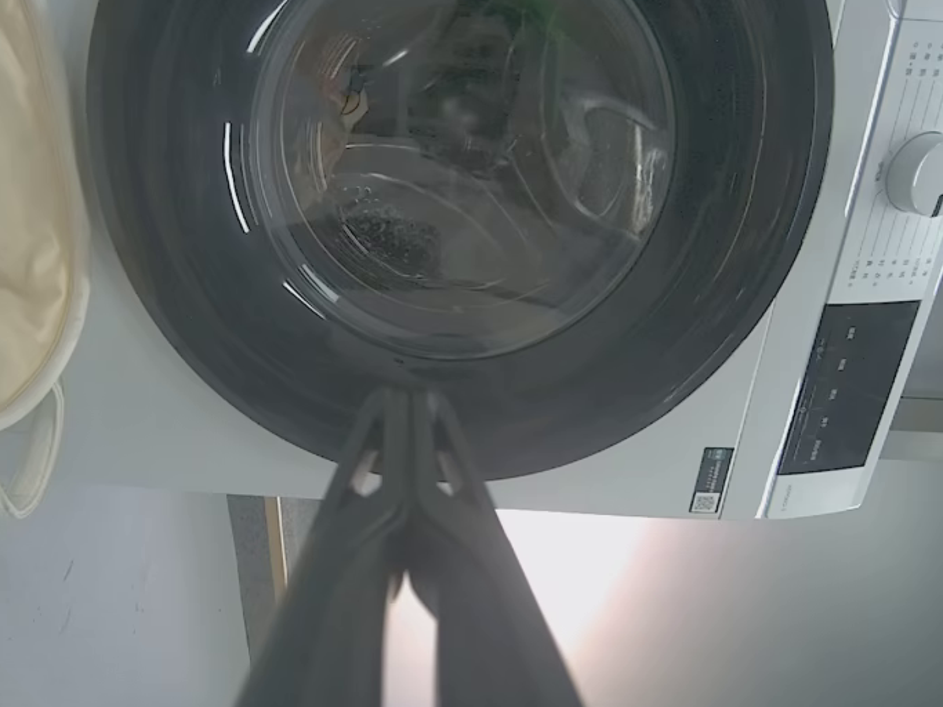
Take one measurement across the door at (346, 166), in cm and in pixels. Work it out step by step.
Physical span ≈ 48.3 cm
Opposite edges: (89, 166), (823, 166)
Span in pixels = 823 − 89 = 734 px
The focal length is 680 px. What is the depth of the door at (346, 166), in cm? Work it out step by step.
Depth = focal length × physical span ÷ span in pixels = 680 × 48.3 ÷ 734 = 44.7 cm
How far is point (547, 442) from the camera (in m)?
0.520
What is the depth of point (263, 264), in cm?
51.1
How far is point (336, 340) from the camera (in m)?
0.525
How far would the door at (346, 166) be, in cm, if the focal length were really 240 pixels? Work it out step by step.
Depth = focal length × physical span ÷ span in pixels = 240 × 48.3 ÷ 734 = 15.8 cm
